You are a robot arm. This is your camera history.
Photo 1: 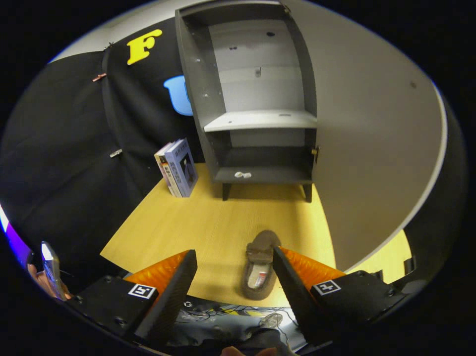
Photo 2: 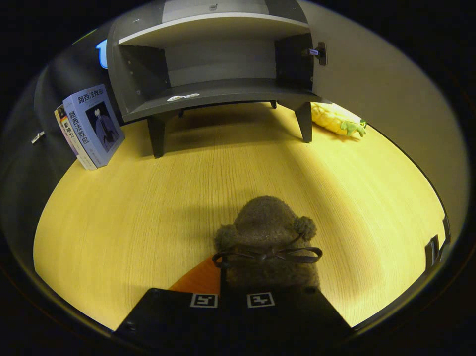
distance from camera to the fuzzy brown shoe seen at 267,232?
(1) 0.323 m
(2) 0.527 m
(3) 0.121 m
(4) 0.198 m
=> (3)
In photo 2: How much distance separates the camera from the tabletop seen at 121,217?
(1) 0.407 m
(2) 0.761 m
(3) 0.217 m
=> (3)
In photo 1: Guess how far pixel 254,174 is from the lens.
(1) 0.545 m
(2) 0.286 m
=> (1)
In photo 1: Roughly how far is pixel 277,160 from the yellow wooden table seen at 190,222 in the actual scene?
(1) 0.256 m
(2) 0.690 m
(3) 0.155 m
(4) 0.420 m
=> (4)
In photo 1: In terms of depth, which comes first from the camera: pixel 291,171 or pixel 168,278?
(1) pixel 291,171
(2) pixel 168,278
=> (2)
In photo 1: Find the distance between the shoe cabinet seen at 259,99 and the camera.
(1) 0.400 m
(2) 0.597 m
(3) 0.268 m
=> (2)
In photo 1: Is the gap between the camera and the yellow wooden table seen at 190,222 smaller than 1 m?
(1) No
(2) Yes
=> (2)
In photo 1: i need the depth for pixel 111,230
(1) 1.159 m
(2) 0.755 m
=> (2)
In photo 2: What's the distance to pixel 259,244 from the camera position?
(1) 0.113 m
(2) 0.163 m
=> (1)
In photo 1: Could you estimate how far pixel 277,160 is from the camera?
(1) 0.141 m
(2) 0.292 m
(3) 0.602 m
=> (3)
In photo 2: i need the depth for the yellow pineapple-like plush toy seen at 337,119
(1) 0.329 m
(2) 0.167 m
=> (1)
